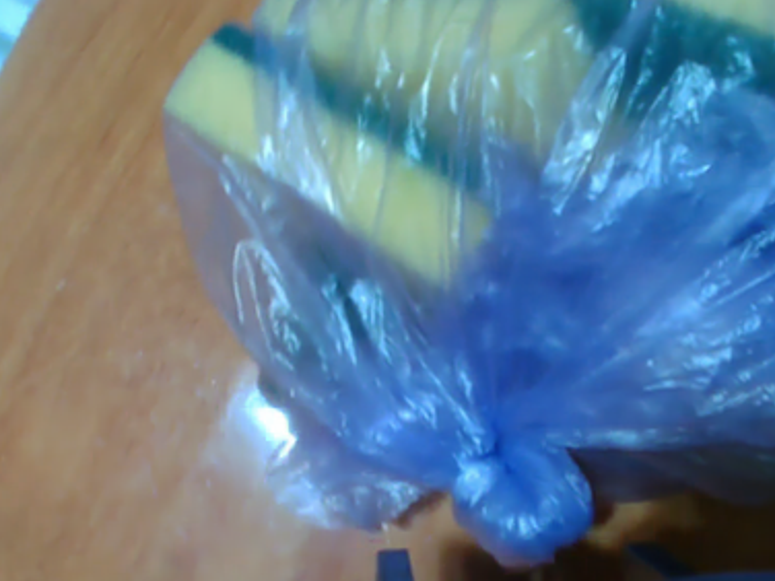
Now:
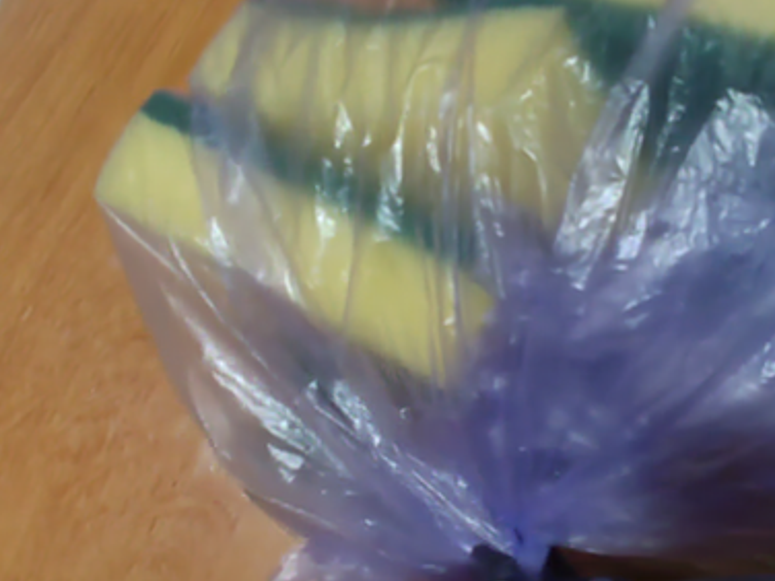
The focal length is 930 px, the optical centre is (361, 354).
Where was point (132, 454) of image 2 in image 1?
[180, 381]
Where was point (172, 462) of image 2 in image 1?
[215, 388]
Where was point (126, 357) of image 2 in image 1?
[173, 294]
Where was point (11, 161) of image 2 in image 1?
[66, 118]
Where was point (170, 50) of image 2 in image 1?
[210, 17]
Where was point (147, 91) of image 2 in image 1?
[190, 54]
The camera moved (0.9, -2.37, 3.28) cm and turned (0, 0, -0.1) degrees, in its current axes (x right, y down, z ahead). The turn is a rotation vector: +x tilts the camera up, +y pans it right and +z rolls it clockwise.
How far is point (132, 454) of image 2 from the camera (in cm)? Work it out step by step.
Same point in image 1: (180, 381)
Lens distortion: small
With the camera's turn undone = (180, 381) rotated by (0, 0, 0.1) degrees = (180, 381)
Parallax in y = 381 − 454 = -73 px
Pixels from centre = 381 − 354 = 27 px
Depth = (focal length × move down − pixels from centre × move ahead) ÷ parallax = (930 × (-2.37) − 27 × 3.28) ÷ (-73) = (-2204.1 − 88.56) ÷ (-73) = -2292.66 ÷ (-73) = 31.4 cm
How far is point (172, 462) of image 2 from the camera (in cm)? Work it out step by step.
Same point in image 1: (215, 388)
Lens distortion: small
With the camera's turn undone = (215, 388) rotated by (0, 0, 0.1) degrees = (215, 388)
Parallax in y = 388 − 462 = -74 px
Pixels from centre = 388 − 354 = 34 px
Depth = (focal length × move down − pixels from centre × move ahead) ÷ parallax = (930 × (-2.37) − 34 × 3.28) ÷ (-74) = (-2204.1 − 111.52) ÷ (-74) = -2315.62 ÷ (-74) = 31.3 cm
